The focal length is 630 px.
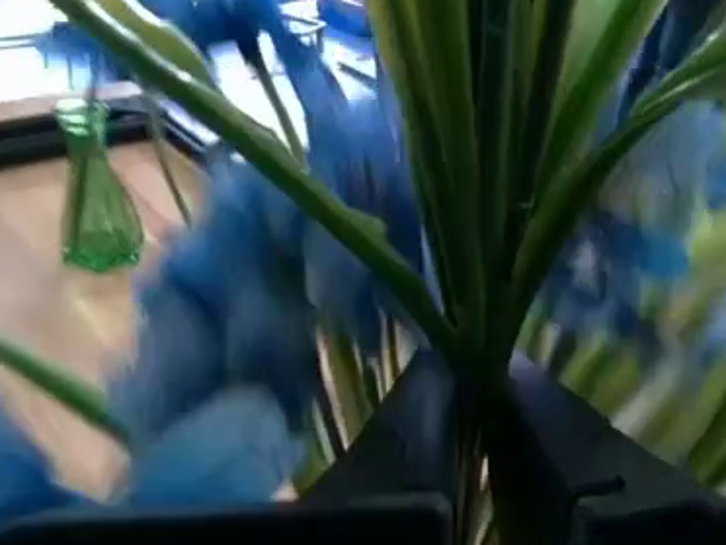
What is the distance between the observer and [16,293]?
50.4cm

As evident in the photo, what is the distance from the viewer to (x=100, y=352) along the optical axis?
1.500ft

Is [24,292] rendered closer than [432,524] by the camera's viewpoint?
No

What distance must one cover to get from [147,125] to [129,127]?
21 millimetres

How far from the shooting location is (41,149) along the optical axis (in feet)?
2.264

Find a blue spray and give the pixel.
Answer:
(254, 284)

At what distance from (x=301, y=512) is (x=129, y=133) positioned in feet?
2.550

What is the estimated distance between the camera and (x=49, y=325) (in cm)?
47.7

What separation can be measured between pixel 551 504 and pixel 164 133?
0.759 m

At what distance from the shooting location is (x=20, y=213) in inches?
23.54

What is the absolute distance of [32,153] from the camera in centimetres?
68.6

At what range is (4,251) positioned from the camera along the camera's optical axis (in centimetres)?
55.0

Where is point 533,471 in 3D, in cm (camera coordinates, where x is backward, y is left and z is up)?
(-6.9, -1.9, -2.2)

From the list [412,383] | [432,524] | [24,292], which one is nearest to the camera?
[432,524]

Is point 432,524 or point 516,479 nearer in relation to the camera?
point 432,524

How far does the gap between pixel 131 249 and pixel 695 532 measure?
54.3cm

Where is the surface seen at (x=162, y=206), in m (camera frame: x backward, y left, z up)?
(-0.631, 0.190, 0.064)

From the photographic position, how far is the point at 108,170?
1.687 ft
